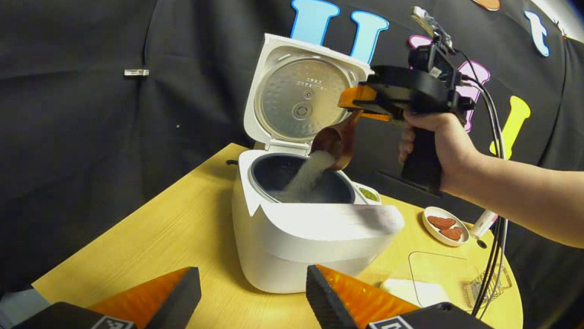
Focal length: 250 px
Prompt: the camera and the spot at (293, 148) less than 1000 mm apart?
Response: yes

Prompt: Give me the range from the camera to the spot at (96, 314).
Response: About 5.7 cm.

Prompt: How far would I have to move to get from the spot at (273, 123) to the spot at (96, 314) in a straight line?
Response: It's about 47.0 cm.

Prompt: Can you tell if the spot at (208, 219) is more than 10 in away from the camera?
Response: yes

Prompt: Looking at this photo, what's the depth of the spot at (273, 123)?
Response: Roughly 49.5 cm from the viewpoint.

